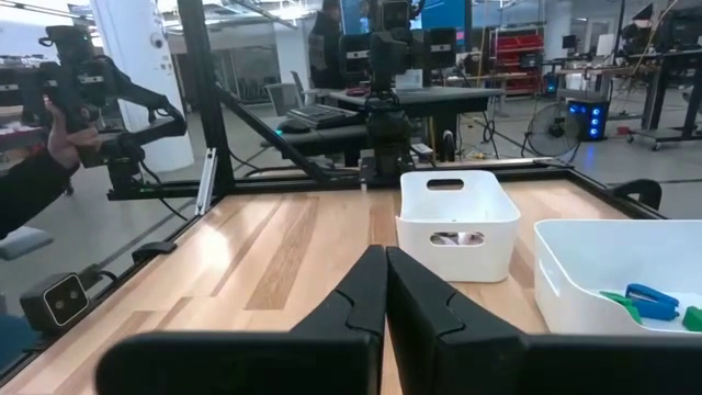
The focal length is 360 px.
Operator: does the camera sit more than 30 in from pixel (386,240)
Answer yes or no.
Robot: No
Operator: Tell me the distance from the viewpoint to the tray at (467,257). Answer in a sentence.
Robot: The tray at (467,257) is at a depth of 39.9 cm.
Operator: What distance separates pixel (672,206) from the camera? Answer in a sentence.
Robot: The depth of pixel (672,206) is 256.5 cm.
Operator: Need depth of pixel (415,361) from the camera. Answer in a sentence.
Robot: The depth of pixel (415,361) is 7.2 cm.
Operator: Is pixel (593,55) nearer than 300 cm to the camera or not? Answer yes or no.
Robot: No
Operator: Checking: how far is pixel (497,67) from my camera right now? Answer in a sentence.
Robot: From the lens, pixel (497,67) is about 465.0 cm away.
